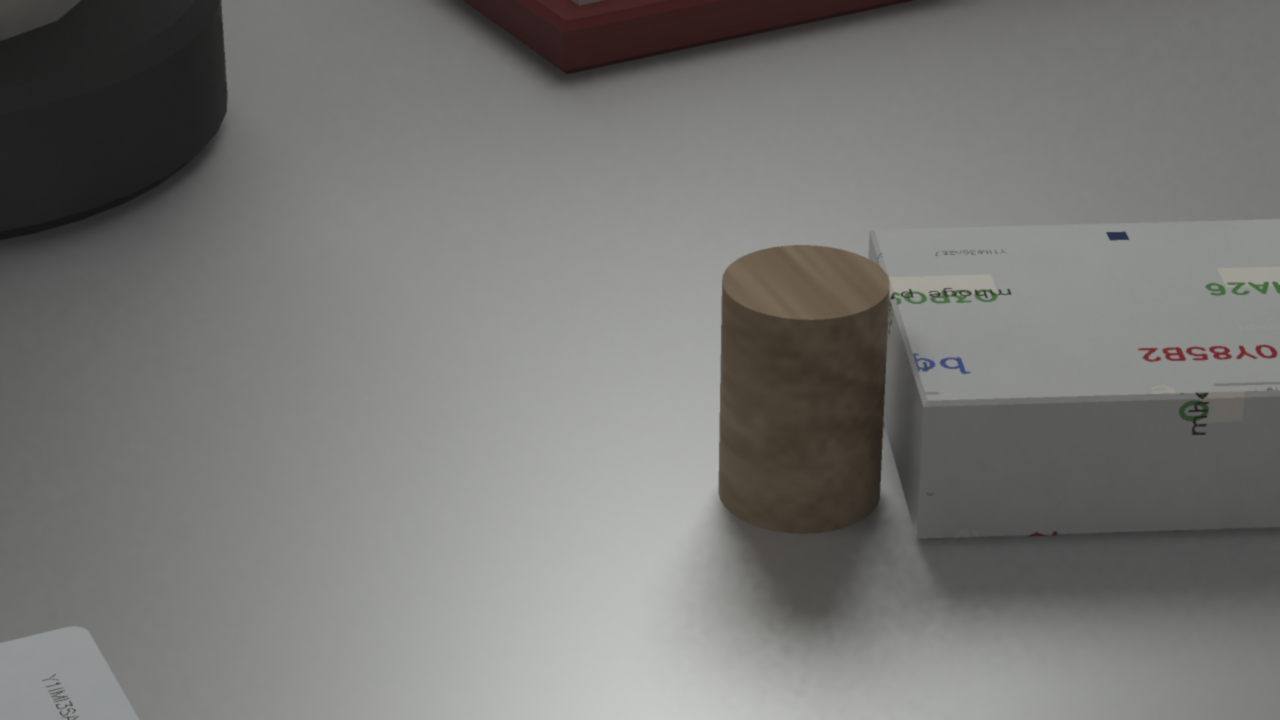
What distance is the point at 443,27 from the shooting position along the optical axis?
2.523 feet

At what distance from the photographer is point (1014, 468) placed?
54.3 cm

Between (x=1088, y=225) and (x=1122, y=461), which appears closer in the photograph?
(x=1122, y=461)

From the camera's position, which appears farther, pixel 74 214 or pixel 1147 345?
pixel 74 214

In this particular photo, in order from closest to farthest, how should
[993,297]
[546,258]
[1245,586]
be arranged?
1. [1245,586]
2. [993,297]
3. [546,258]

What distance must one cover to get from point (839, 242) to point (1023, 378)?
12.2 cm

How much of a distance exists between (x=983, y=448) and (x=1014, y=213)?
0.14 metres

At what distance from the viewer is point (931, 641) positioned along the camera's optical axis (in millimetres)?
520

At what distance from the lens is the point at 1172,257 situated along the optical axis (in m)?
0.59

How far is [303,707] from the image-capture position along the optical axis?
502mm

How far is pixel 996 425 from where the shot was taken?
538 mm

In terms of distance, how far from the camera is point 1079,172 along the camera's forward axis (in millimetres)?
692

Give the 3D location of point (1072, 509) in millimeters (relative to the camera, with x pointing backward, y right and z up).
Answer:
(-547, 78, -27)

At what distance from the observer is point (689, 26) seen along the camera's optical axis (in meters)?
0.75

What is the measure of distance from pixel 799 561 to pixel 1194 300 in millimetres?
94

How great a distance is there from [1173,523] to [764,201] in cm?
15.9

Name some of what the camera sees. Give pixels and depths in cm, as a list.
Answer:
- cylinder [802,388]: 53.7 cm

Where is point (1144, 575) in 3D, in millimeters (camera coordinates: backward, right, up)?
(-539, 90, -38)
